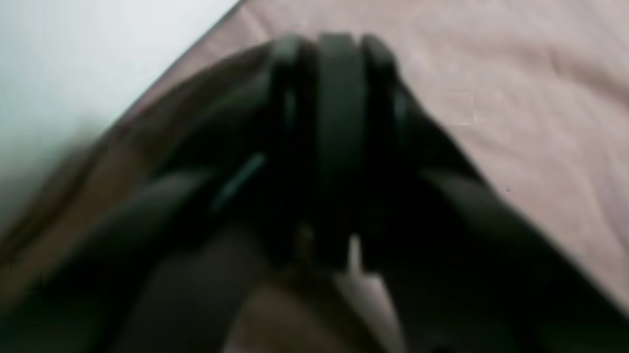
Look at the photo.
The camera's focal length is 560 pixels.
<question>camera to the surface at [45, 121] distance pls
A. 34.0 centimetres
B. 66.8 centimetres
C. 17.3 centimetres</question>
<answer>C</answer>
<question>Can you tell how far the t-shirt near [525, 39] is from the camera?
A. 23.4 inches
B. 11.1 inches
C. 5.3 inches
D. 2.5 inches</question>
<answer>B</answer>
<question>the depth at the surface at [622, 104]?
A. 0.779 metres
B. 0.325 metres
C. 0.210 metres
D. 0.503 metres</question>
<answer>B</answer>
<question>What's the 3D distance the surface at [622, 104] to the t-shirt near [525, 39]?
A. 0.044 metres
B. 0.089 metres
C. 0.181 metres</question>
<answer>B</answer>
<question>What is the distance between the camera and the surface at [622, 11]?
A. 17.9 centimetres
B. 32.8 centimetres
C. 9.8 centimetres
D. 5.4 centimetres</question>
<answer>B</answer>
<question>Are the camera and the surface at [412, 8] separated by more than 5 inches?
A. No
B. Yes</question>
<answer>B</answer>
